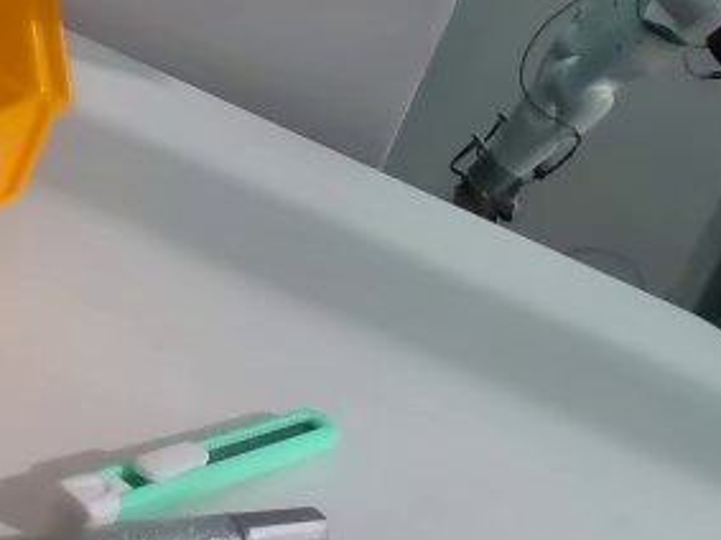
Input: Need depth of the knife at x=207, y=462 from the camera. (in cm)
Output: About 42.9 cm.
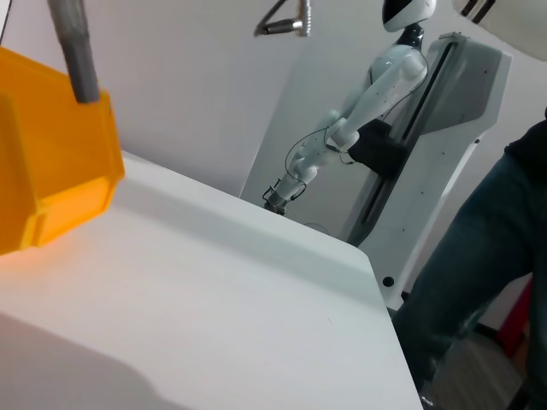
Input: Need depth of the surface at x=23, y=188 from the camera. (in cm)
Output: About 32.0 cm.
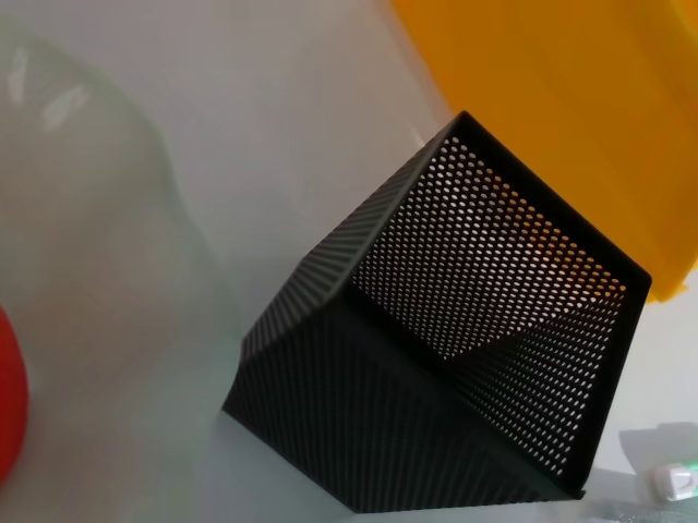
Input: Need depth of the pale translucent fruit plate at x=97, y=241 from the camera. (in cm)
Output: About 23.6 cm.
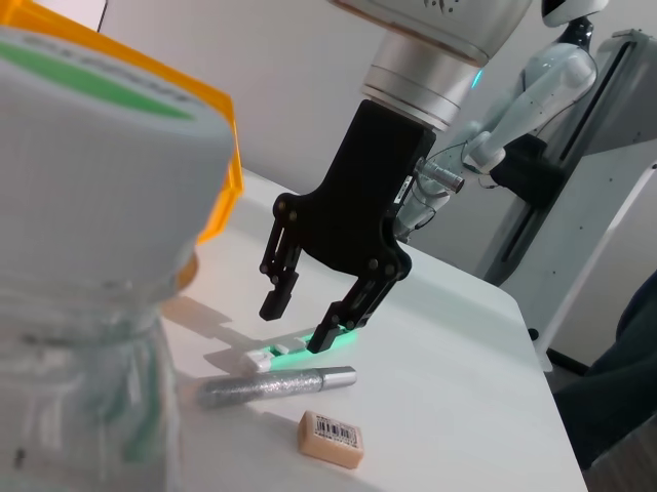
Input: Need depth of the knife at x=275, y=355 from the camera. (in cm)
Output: About 37.6 cm.
